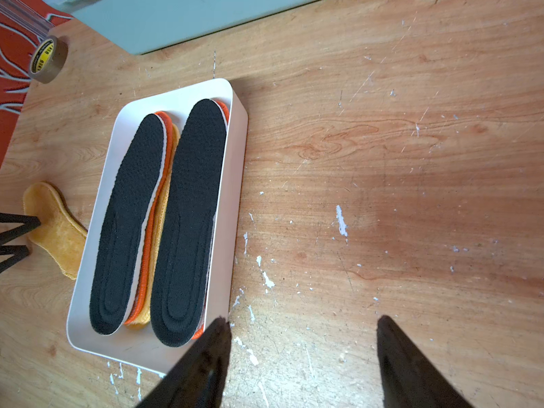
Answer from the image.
> How far is it from the fingertips to the black insole at (185,247) (centimetres)?
18.4 centimeters away.
> Do I correct left or right to get aligned with the storage box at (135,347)?
The storage box? left.
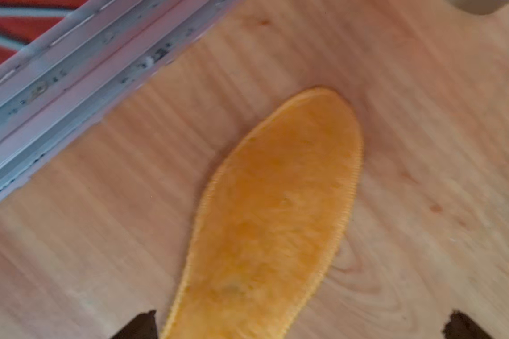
> How far is it from the fingertips to the amber-yellow insole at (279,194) (centimetres)?
8.6 centimeters away.
